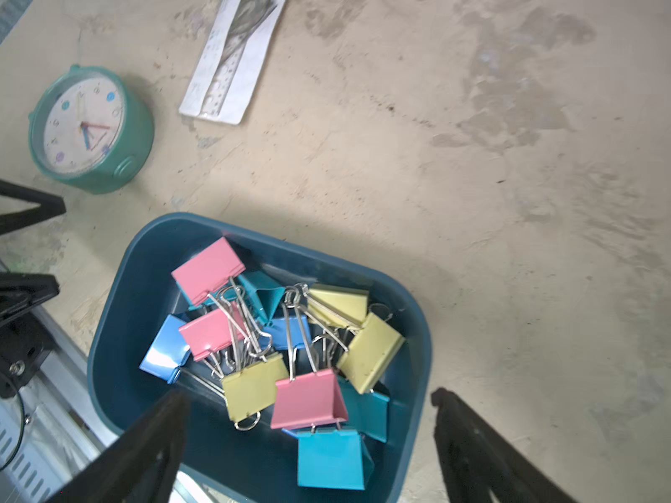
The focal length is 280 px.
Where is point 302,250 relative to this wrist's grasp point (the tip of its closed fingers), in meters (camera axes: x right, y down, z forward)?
(-0.017, -0.051, 0.111)

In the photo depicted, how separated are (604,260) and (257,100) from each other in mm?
352

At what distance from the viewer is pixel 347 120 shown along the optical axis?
29.3 cm

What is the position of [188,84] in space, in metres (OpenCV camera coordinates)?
(-0.174, -0.184, 0.318)

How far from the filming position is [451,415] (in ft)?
0.294

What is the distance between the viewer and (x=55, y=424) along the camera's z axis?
0.262 meters

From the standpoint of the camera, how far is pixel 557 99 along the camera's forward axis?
27.9cm

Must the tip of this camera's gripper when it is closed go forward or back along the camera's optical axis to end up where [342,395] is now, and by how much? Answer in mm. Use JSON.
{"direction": "forward", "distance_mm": 126}

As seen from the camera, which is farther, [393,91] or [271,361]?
[393,91]

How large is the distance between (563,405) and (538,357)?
0.118 ft

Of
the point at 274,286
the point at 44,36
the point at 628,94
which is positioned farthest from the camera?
the point at 44,36

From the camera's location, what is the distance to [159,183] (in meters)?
0.300

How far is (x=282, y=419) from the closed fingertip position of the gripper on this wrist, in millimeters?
130

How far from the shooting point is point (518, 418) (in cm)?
24.0

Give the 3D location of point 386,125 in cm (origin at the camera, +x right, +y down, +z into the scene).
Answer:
(4.9, -11.8, 28.9)

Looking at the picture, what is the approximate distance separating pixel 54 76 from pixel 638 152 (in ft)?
2.117

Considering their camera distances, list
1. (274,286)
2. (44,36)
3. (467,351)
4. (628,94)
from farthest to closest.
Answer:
1. (44,36)
2. (628,94)
3. (467,351)
4. (274,286)

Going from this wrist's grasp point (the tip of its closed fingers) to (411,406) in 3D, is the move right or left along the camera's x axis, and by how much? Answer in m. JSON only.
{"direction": "right", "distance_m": 0.056}

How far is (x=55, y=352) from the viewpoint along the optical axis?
0.905 feet

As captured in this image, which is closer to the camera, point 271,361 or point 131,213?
point 271,361

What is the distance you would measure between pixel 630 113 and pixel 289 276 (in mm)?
332

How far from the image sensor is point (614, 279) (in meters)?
0.252

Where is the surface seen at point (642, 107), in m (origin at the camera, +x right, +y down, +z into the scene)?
(0.266, -0.117, 0.272)

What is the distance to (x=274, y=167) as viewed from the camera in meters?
0.292

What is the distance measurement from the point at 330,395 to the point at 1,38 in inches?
24.75

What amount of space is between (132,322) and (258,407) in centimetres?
13.5

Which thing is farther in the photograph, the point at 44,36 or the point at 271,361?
the point at 44,36
